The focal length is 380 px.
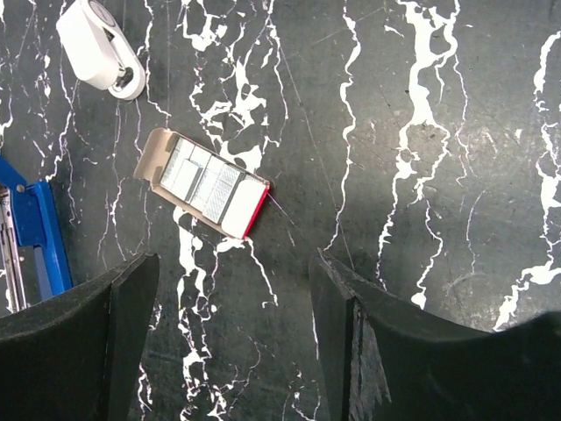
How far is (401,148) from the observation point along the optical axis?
0.205m

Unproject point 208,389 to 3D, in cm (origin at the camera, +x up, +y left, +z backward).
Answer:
(-11.9, 4.8, -24.7)

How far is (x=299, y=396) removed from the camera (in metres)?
0.229

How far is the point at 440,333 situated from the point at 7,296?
1.145 feet

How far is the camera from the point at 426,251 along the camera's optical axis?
0.671ft

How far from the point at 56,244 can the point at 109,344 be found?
0.217 m

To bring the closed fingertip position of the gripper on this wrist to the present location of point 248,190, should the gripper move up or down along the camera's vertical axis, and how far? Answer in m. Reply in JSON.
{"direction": "up", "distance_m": 0.030}

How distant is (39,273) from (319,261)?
9.33 inches

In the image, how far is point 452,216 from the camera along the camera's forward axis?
200 mm

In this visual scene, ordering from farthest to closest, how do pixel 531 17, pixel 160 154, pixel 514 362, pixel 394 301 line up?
1. pixel 160 154
2. pixel 531 17
3. pixel 394 301
4. pixel 514 362

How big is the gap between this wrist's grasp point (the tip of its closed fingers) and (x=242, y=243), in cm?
8.6

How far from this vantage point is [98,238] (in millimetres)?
267

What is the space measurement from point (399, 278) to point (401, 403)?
15.0 cm

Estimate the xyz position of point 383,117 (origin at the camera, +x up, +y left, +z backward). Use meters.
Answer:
(0.050, -0.054, -0.207)

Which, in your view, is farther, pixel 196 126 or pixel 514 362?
pixel 196 126

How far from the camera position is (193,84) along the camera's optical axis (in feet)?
0.783

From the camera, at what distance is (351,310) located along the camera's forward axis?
9.1 cm

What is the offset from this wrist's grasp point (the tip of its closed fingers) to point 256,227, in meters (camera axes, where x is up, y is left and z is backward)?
(0.009, -0.004, -0.083)

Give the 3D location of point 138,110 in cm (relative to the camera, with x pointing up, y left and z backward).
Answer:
(6.8, 9.7, -25.2)

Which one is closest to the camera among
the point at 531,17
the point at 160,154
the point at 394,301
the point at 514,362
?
the point at 514,362

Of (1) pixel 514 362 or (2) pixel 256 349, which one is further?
(2) pixel 256 349

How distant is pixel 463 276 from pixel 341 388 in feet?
0.412

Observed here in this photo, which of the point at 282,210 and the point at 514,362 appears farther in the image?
the point at 282,210

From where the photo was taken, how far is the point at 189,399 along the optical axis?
252mm

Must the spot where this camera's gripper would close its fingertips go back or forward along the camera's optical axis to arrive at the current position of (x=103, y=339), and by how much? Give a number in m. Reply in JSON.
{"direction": "back", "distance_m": 0.057}

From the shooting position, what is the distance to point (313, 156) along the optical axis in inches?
8.61

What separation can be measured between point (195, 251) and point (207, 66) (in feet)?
0.385
